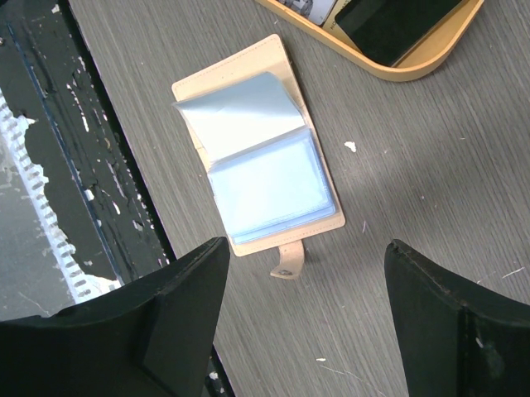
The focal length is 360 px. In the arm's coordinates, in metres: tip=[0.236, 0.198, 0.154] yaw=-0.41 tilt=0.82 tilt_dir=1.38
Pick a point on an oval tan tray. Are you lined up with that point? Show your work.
Oval tan tray: pixel (428, 54)
Where the gripper would land if lowered vertically: (348, 212)
Gap right in the image ~ 0.059 m
Gap up in the image ~ 0.116 m
Image right, in the arm's axes = (cos(yaw), sin(yaw)) = (cos(-0.41), sin(-0.41)) = (0.917, -0.399)
Image up, in the arm's axes = (-sin(yaw), cos(yaw)) = (0.399, 0.917)
Move = gap right * image right + gap up * image up = 0.059 * (0.917, -0.399) + 0.116 * (0.399, 0.917) = (0.100, 0.083) m
New position = tip + move = (0.236, 0.198) + (0.100, 0.083) = (0.336, 0.281) m
Length of the move = sqrt(0.100**2 + 0.083**2) = 0.130 m
Lined up (within 0.02 m)? 0.130 >= 0.02, so no
